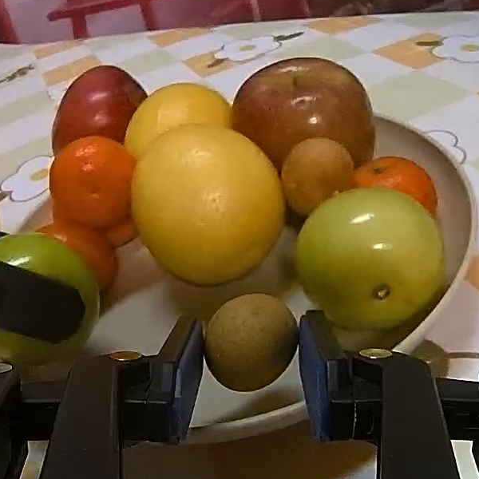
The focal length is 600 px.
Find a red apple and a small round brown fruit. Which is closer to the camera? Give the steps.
Red apple: pixel (293, 101), depth ≈ 23.7 cm
Small round brown fruit: pixel (248, 338), depth ≈ 13.1 cm
Depths: 13.1 < 23.7
Closer: small round brown fruit
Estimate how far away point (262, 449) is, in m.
0.168
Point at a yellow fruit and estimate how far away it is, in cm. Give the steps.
Location: (208, 209)
Opposite edges: (171, 130), (244, 275)
Apparent size = √((244 − 171)² + (275 − 130)²) = 162 px
Physical size ≈ 5.9 cm
Depth = focal length × physical size / apparent size = 600 × 5.9 / 162 = 21.9 cm
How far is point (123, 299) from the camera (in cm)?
23.5
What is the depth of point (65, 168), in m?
0.231
